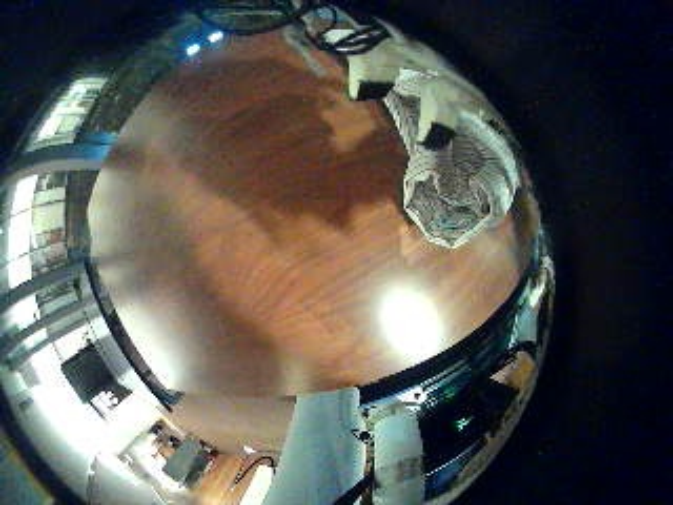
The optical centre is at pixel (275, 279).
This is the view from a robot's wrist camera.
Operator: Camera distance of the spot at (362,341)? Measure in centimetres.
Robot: Depth: 13.8 cm.
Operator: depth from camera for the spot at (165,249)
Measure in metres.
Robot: 0.178 m from the camera.
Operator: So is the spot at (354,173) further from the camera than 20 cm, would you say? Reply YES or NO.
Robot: NO
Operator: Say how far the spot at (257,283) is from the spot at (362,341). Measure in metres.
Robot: About 0.121 m.
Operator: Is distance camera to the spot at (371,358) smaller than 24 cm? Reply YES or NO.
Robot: YES
